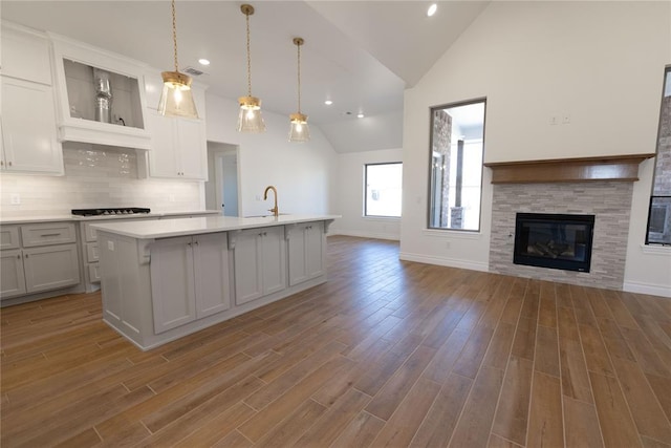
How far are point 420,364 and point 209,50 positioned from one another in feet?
14.0

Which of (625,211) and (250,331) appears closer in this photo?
(250,331)

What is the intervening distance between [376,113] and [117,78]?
16.1 feet

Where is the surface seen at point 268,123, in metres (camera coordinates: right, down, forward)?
(-1.49, -2.26, 6.49)

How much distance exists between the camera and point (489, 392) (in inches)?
70.7

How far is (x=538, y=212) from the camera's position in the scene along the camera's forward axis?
13.5ft

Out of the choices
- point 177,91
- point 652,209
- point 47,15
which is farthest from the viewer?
point 652,209

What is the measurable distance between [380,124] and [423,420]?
662 centimetres

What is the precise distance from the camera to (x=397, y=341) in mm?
2418

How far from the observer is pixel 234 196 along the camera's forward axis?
708 centimetres

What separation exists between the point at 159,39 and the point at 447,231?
4823 mm

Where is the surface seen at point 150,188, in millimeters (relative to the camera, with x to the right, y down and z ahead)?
(-2973, -573, 4652)

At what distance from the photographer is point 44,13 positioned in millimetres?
2936

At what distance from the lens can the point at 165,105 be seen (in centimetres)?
232

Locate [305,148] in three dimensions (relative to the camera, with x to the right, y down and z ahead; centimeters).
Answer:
(-78, -198, 759)

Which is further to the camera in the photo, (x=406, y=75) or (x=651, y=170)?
(x=406, y=75)

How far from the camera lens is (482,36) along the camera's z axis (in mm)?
4281

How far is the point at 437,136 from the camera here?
500 centimetres

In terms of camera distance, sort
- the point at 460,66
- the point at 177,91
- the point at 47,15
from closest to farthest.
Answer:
the point at 177,91
the point at 47,15
the point at 460,66

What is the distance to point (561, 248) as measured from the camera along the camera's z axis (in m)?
4.05

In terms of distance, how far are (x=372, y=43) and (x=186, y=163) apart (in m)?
3.35

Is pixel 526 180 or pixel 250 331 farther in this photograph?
pixel 526 180

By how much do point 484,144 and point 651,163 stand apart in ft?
6.04
